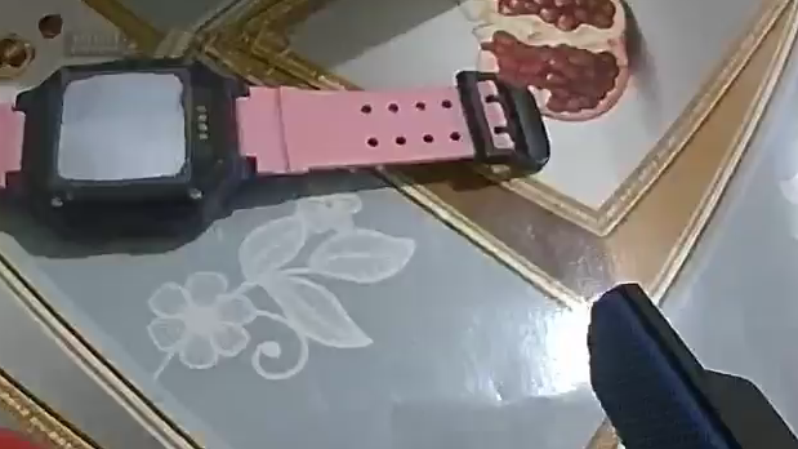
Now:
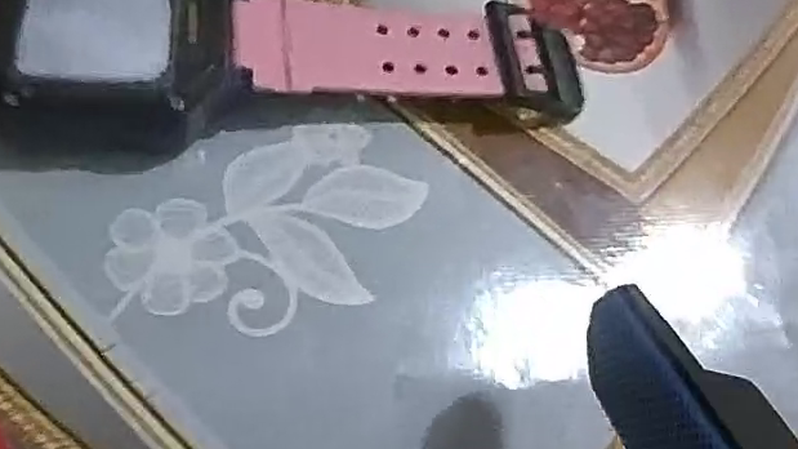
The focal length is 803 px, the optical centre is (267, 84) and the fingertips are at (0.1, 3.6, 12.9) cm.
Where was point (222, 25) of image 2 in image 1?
[228, 120]
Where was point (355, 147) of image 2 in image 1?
[349, 214]
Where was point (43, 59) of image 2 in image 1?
[80, 165]
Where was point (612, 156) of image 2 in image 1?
[578, 198]
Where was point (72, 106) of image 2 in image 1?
[107, 201]
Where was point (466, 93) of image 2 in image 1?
[442, 158]
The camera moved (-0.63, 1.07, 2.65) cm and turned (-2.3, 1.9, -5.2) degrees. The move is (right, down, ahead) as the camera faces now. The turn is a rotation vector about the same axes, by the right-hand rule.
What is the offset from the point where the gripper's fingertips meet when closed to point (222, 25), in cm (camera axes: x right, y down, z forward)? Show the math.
In image 1: (228, 120)
Lens distortion: small
Without the rotation = (228, 120) rotated by (2.3, -1.9, 5.2) degrees = (200, 83)
Parallax in y = 83 - 25 = 58 px
Pixels from centre = 83 - 84 = -1 px
Depth = (focal length * move down - pixels from centre * move ahead) / parallax = (803 * 1.07 - (-1) * 2.65) / 58 = (859.21 - (-2.65)) / 58 = 861.86 / 58 = 14.9 cm
Right of the camera = (x - centre x) * depth / focal length = (222 - 267) * 14.9 / 803 = -0.8 cm
Down from the camera = (y - centre y) * depth / focal length = (25 - 84) * 14.9 / 803 = -1.1 cm
From the fingertips = (right, down, depth) - fingertips = (-0.8, -1.1, 14.9) - (0.1, 3.6, 12.9) = (-0.9, -4.7, 2.0) cm
Between the fingers? no
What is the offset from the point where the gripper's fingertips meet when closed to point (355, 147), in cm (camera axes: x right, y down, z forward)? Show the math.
In image 1: (349, 214)
Lens distortion: small
Without the rotation = (349, 214) rotated by (2.3, -1.9, 5.2) degrees = (311, 186)
Parallax in x = 311 - 355 = -44 px
Pixels from centre = 311 - 267 = 44 px
Depth = (focal length * move right - pixels from centre * move ahead) / parallax = (803 * (-0.63) - 44 * 2.65) / (-44) = (-505.89 - 116.6) / (-44) = -622.49 / (-44) = 14.1 cm
Right of the camera = (x - centre x) * depth / focal length = (355 - 267) * 14.1 / 803 = 1.5 cm
Down from the camera = (y - centre y) * depth / focal length = (147 - 84) * 14.1 / 803 = 1.1 cm
From the fingertips = (right, down, depth) - fingertips = (1.5, 1.1, 14.1) - (0.1, 3.6, 12.9) = (1.4, -2.5, 1.2) cm
Between the fingers? no
